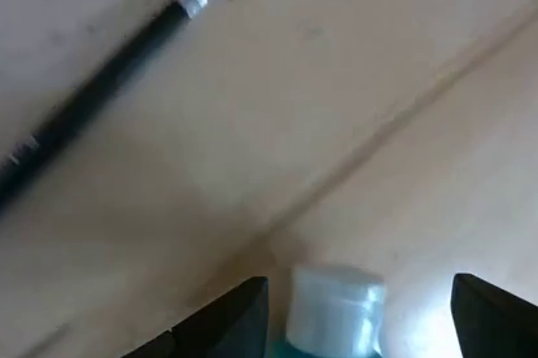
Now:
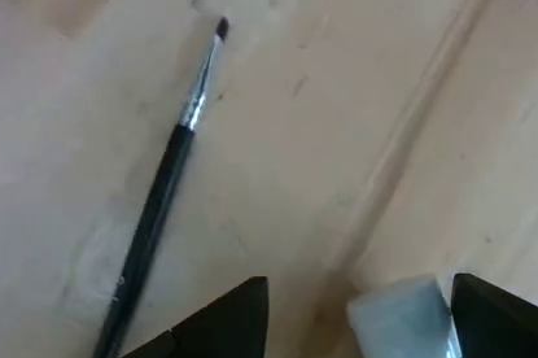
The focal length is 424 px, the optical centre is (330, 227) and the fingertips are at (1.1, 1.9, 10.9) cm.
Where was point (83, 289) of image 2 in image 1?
out of view
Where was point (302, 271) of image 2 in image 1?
[233, 221]
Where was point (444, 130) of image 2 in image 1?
[409, 144]
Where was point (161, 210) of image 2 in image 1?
[109, 88]
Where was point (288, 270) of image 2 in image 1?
[219, 214]
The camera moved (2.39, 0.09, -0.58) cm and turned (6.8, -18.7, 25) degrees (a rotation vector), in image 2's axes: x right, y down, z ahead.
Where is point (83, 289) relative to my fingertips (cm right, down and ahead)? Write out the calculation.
Match in image 1: out of view, so can't triangulate
Depth by eye ≈ 11.0 cm
Right of the camera = (x - centre x) × depth / focal length = (83 - 330) × 11.0 / 424 = -6.4 cm
Down from the camera = (y - centre y) × depth / focal length = (289 - 227) × 11.0 / 424 = 1.6 cm
From the fingertips = (right, down, depth) - fingertips = (-6.4, 1.6, 11.0) - (1.1, 1.9, 10.9) = (-7.5, -0.3, 0.1) cm
Would closing now pinch that exact spot? no
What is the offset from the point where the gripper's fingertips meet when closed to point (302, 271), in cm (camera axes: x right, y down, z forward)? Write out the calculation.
Match in image 1: (233, 221)
Lens distortion: small
Corrected for the turn = (233, 221) rotated by (-6.8, 18.7, -25) degrees = (386, 281)
Parallax in x = 386 - 302 = 84 px
Pixels from centre = 386 - 330 = 56 px
Depth = (focal length × move right - pixels from centre × move ahead) / parallax = (424 × 2.39 - 56 × (-0.58)) / 84 = (1013.36 - (-32.48)) / 84 = 1045.84 / 84 = 12.5 cm
Right of the camera = (x - centre x) × depth / focal length = (302 - 330) × 12.5 / 424 = -0.8 cm
Down from the camera = (y - centre y) × depth / focal length = (271 - 227) × 12.5 / 424 = 1.3 cm
From the fingertips = (right, down, depth) - fingertips = (-0.8, 1.3, 12.5) - (1.1, 1.9, 10.9) = (-1.9, -0.6, 1.6) cm
Would closing now pinch that exact spot? no
